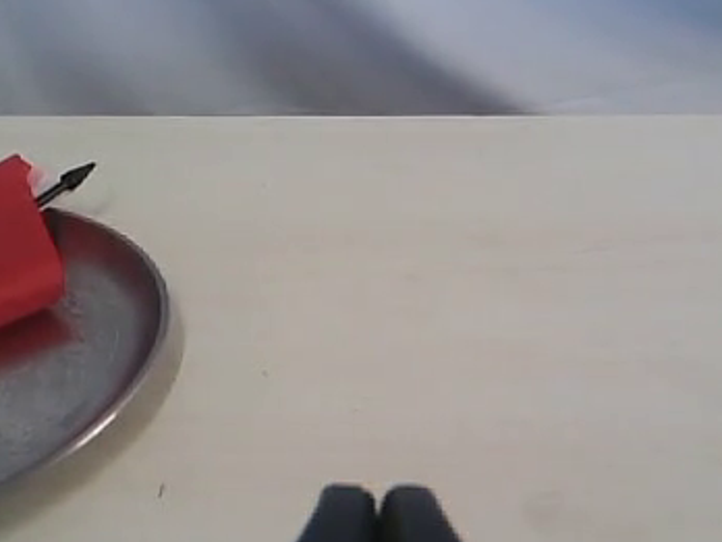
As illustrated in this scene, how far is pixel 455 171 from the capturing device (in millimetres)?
627

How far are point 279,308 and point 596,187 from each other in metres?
0.218

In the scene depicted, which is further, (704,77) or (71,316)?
(704,77)

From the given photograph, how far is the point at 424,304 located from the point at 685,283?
13.1 cm

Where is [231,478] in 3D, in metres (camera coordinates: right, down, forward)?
(-0.050, 0.081, 0.394)

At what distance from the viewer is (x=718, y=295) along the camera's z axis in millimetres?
500

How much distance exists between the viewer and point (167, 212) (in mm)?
586

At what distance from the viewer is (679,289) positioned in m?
0.506

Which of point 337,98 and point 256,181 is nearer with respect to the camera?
point 256,181

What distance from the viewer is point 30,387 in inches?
17.30

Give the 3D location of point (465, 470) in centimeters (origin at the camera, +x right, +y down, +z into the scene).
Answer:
(4.1, 7.8, 39.6)

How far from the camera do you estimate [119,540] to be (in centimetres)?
36.7

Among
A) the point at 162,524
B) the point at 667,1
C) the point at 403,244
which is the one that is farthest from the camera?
the point at 667,1

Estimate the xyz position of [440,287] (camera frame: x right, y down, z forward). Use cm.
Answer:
(4.0, 0.8, 51.3)

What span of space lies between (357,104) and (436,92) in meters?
0.074

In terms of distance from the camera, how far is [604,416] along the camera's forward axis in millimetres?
423

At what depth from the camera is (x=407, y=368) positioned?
1.488ft

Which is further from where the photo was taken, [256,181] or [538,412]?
[256,181]

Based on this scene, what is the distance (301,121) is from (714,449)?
385mm

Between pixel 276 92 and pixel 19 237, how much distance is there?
0.491m

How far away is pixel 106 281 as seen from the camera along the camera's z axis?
50.1cm

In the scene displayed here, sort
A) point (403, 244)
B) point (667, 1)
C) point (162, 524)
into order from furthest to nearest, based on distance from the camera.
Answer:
point (667, 1) > point (403, 244) > point (162, 524)

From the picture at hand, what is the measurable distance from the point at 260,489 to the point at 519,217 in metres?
0.253
